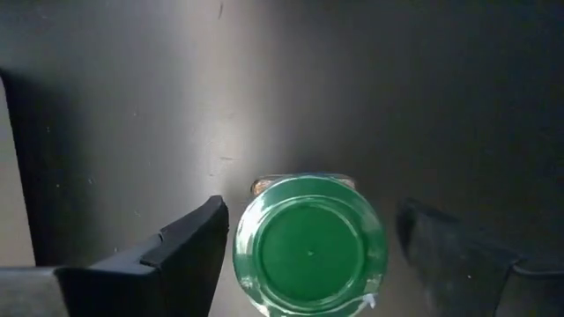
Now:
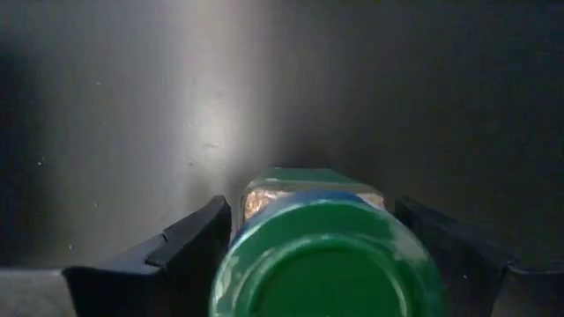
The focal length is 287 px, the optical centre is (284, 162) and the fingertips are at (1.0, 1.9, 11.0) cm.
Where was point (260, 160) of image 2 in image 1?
[269, 169]
